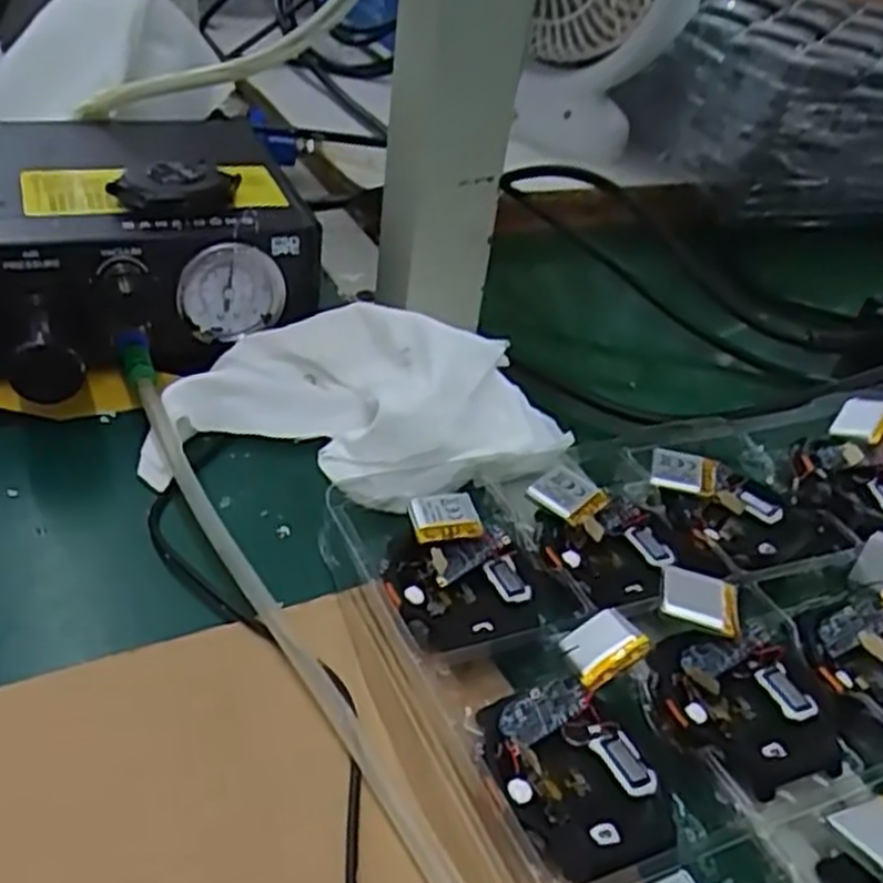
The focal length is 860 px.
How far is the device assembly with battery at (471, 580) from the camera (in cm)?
27.3
